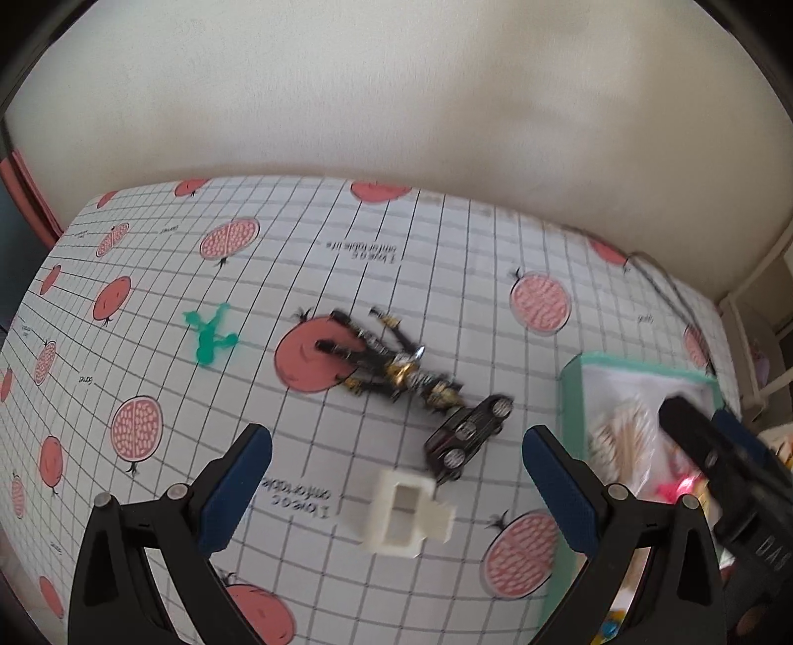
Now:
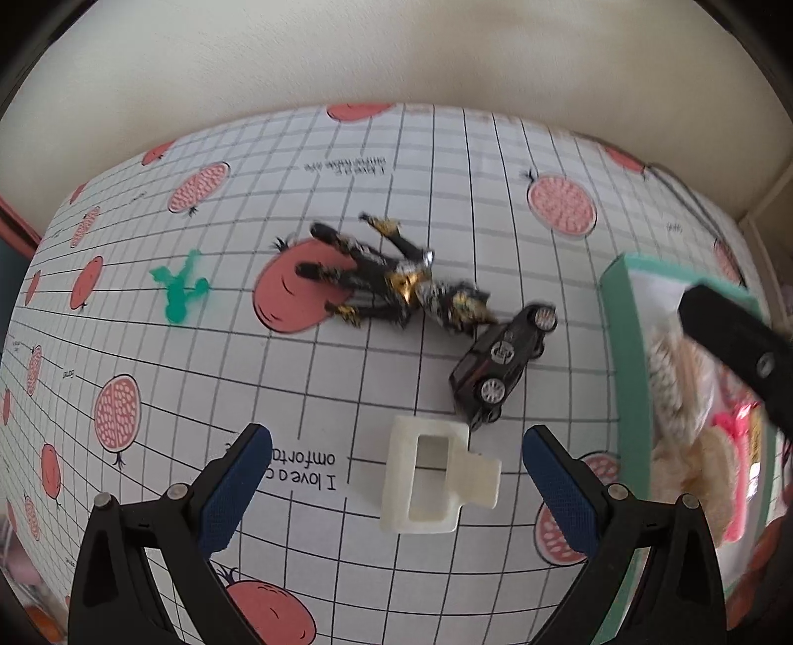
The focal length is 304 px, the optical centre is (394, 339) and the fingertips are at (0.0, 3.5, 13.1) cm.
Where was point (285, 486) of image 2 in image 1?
[287, 511]
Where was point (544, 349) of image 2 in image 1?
[503, 428]
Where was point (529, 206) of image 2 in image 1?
[510, 304]
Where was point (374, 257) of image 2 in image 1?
[378, 346]
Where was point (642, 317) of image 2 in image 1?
[589, 408]
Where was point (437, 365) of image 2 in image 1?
[416, 433]
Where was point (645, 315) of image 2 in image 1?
[595, 405]
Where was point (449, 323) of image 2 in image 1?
[428, 404]
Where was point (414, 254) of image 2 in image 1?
[409, 346]
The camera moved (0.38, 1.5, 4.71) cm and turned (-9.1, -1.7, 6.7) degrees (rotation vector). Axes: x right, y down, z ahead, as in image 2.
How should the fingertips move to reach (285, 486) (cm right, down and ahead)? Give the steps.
In image 1: (287, 511)
Lens distortion: significant, but it mostly cancels in the depth
With the camera's turn undone = (287, 511) rotated by (9.1, 1.7, -6.7) degrees = (321, 461)
Parallax in x = 321 − 285 = 36 px
Pixels from centre = 321 − 394 = -73 px
Depth = (focal length × move right − pixels from centre × move ahead) ÷ parallax = (304 × 0.38 − (-73) × 4.71) ÷ 36 = (115.52 − (-343.83)) ÷ 36 = 459.35 ÷ 36 = 12.8 cm
Right of the camera ≈ -5.3 cm
Down from the camera ≈ 7.1 cm
Offset = (right, down, depth) − fingertips = (-5.3, 7.1, 12.8) − (0.0, 3.5, 13.1) = (-5.3, 3.6, -0.3) cm
Is that point where the fingertips would close? no
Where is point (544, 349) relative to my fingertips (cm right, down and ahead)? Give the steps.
In image 1: (503, 428)
Lens distortion: too large to triangulate
Depth by eye ≈ 15.4 cm
Right of the camera ≈ 8.3 cm
Down from the camera ≈ 0.5 cm
Offset = (right, down, depth) − fingertips = (8.3, 0.5, 15.4) − (0.0, 3.5, 13.1) = (8.3, -3.0, 2.3) cm
Is that point where the fingertips would close? no
